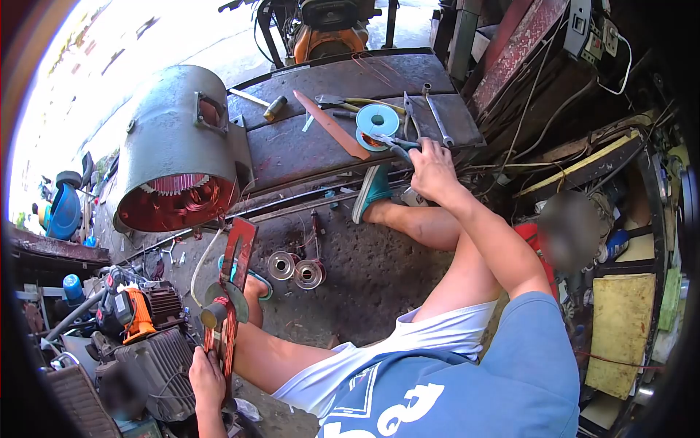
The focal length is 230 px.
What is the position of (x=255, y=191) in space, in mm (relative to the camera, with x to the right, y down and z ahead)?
(-263, -80, 554)

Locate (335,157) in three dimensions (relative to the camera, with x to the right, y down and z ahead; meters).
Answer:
(-0.049, -0.160, 0.542)

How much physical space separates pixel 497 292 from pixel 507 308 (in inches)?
6.46

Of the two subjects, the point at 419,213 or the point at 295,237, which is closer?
the point at 419,213

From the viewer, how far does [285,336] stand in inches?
32.04

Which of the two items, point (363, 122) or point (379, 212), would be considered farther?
point (379, 212)

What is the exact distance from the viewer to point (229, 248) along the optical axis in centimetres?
35.4

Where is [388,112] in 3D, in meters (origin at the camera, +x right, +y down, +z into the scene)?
(0.082, -0.261, 0.486)

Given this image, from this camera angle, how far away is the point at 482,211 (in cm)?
34.8

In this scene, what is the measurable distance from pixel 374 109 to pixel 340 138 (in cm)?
11.7

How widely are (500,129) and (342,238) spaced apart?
2.412 ft

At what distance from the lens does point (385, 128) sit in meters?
0.479

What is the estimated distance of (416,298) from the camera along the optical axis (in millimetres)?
859

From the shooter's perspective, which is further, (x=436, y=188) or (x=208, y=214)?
(x=208, y=214)

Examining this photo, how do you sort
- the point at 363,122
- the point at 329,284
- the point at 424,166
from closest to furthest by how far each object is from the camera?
the point at 424,166 → the point at 363,122 → the point at 329,284

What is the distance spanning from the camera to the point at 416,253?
34.52 inches

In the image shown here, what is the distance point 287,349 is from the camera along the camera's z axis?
42.6 centimetres

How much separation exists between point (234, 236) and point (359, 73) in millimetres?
577

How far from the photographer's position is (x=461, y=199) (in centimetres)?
37.1

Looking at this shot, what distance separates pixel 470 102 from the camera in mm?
632

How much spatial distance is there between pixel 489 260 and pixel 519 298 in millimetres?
93

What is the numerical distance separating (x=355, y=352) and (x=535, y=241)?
69.4 centimetres

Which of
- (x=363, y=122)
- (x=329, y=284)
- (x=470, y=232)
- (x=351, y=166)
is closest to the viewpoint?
(x=470, y=232)
